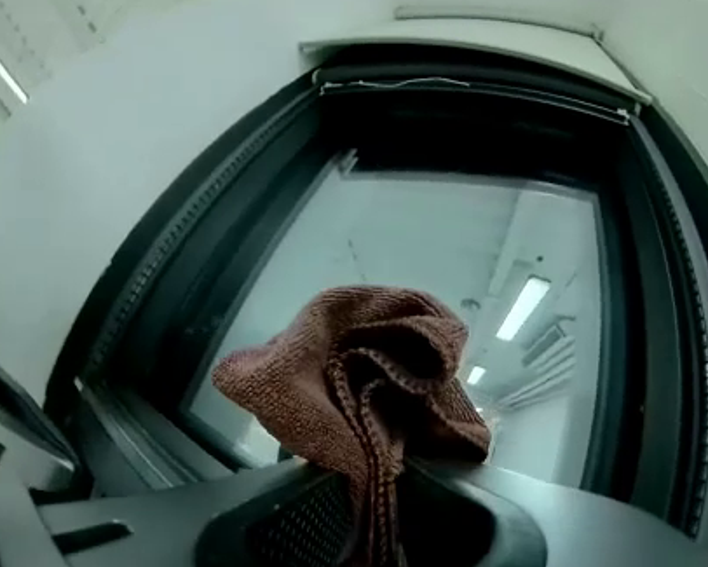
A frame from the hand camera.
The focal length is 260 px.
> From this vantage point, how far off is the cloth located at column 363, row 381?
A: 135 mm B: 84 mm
B
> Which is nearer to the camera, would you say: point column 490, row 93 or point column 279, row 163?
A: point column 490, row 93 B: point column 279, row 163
A
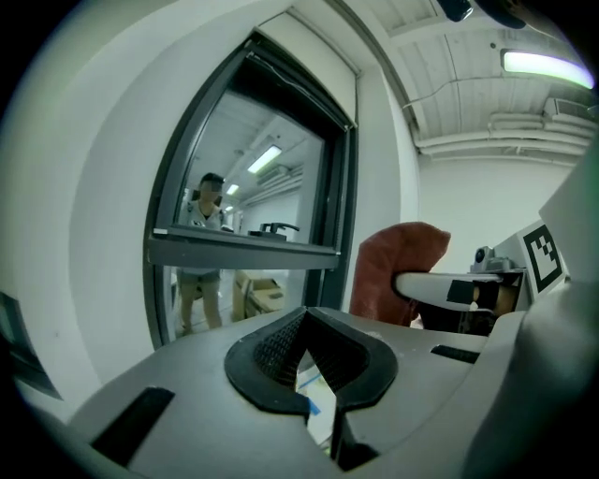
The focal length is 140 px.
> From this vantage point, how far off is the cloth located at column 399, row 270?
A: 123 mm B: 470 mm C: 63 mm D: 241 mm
A
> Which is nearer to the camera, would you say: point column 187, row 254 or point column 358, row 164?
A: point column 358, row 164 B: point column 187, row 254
B
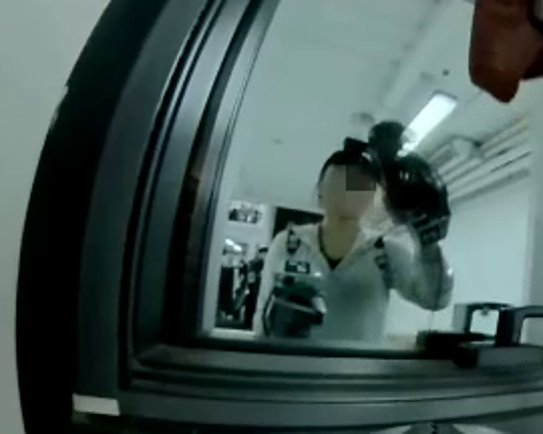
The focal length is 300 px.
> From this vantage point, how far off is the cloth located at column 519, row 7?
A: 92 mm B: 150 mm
B
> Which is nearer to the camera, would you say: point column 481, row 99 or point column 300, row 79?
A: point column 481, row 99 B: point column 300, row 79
A
